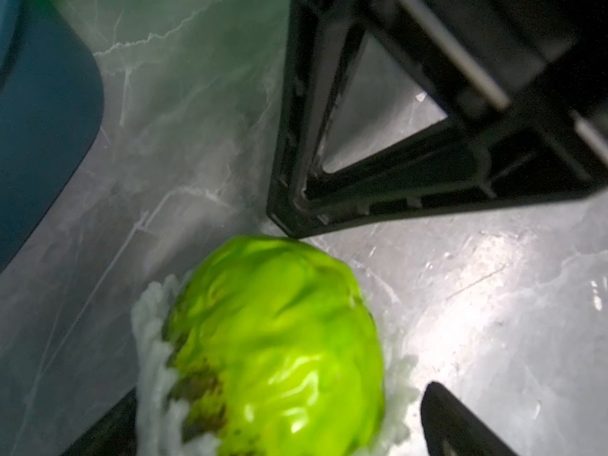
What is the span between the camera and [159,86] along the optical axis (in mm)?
154

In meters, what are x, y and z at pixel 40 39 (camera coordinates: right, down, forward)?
(-0.094, -0.063, 0.103)

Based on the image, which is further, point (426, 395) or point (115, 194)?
point (115, 194)

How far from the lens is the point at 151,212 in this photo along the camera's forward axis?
0.14m

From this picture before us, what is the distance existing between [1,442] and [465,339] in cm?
21.7

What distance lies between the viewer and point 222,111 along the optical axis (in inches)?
5.98

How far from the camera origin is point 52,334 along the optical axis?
0.452 feet

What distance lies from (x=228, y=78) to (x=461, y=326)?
16.0 cm

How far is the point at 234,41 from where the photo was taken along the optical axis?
0.16m

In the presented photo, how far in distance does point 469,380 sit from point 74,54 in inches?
8.49

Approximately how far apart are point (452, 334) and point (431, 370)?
0.02 m

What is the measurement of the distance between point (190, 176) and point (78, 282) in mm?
72

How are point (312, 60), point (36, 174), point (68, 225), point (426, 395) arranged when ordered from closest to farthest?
point (312, 60) < point (426, 395) < point (36, 174) < point (68, 225)

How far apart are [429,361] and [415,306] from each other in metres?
0.02

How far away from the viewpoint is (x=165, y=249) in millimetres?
143

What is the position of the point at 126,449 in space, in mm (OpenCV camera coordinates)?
(-46, 53, 75)

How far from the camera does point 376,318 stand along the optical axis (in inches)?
5.42

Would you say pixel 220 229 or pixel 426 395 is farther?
pixel 220 229

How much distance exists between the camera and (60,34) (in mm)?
114

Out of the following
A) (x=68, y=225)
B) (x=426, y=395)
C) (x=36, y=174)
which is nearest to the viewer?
(x=426, y=395)

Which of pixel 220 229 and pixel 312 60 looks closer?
pixel 312 60

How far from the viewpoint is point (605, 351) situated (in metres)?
0.14

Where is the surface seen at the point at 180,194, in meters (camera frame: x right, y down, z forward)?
(-0.061, -0.016, 0.146)
